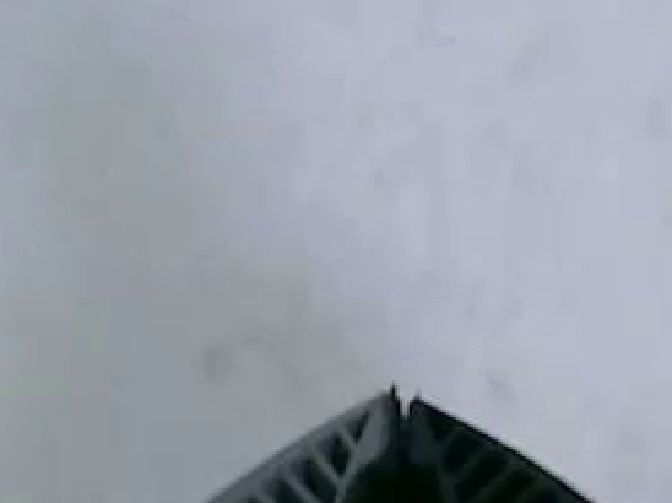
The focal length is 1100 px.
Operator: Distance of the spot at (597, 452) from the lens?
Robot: 174 millimetres
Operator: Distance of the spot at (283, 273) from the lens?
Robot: 199 millimetres
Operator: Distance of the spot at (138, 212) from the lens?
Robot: 212 millimetres
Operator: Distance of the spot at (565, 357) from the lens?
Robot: 179 millimetres
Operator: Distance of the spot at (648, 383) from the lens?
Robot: 173 millimetres
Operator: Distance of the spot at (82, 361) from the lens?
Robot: 208 millimetres
